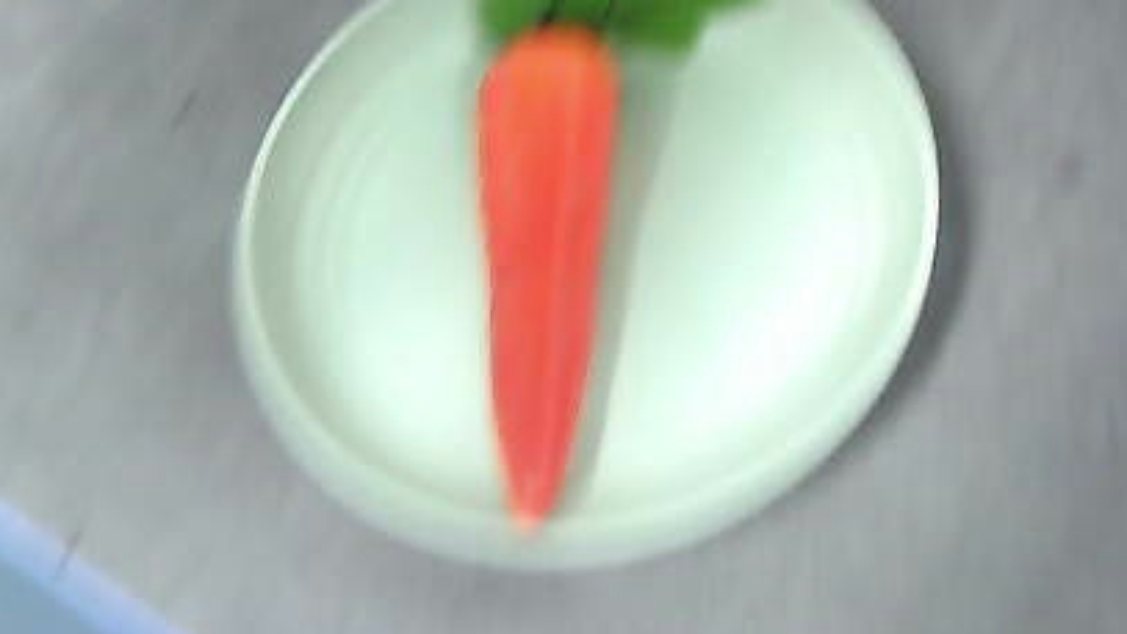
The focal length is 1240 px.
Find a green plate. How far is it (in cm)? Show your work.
Position in the image: (773, 181)
Edge pixels: (237, 289), (938, 201)
Span in pixels = √((938 − 237)² + (289 − 201)²) = 707 px
Actual span ≈ 20.7 cm
Depth = focal length × actual span ÷ span in pixels = 1240 × 20.7 ÷ 707 = 36.3 cm
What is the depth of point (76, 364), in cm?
41.3
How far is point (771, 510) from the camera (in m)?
0.344
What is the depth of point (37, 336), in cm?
41.9
